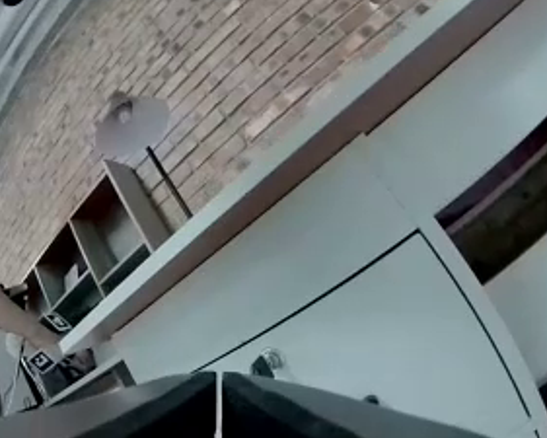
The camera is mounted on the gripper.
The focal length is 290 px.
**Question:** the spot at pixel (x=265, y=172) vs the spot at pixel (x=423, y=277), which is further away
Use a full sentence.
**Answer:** Of the spot at pixel (x=265, y=172) and the spot at pixel (x=423, y=277), the one with the larger depth is the spot at pixel (x=423, y=277).

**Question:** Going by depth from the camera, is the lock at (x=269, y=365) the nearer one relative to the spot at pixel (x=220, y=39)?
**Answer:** yes

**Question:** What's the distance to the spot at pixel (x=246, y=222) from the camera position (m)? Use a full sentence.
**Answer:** In camera coordinates, the spot at pixel (x=246, y=222) has a depth of 0.233 metres.

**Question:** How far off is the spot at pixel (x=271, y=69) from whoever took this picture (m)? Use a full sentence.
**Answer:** The camera depth at the spot at pixel (x=271, y=69) is 0.837 metres.

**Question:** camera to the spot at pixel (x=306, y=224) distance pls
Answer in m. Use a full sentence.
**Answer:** The distance from the camera to the spot at pixel (x=306, y=224) is 0.227 metres.

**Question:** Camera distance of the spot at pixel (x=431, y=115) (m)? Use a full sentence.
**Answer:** The spot at pixel (x=431, y=115) lies at roughly 0.214 metres from the camera.

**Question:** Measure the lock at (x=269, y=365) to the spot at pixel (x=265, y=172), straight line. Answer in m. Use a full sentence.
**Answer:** A straight line from the lock at (x=269, y=365) to the spot at pixel (x=265, y=172) would be 0.149 metres long.

